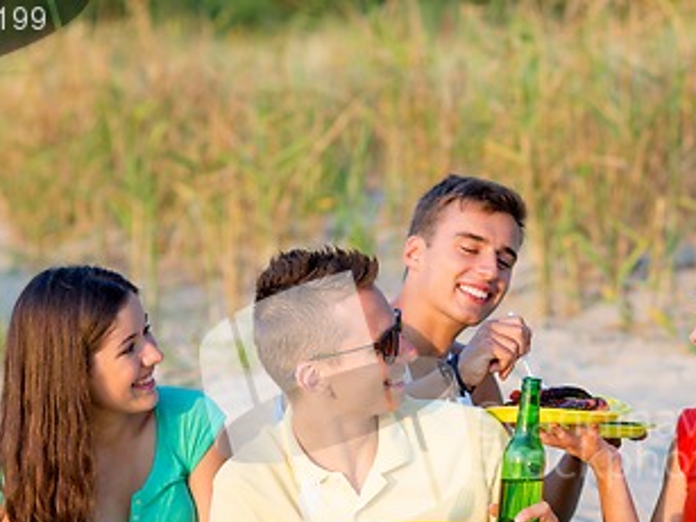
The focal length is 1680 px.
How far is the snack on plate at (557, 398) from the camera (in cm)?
377.1
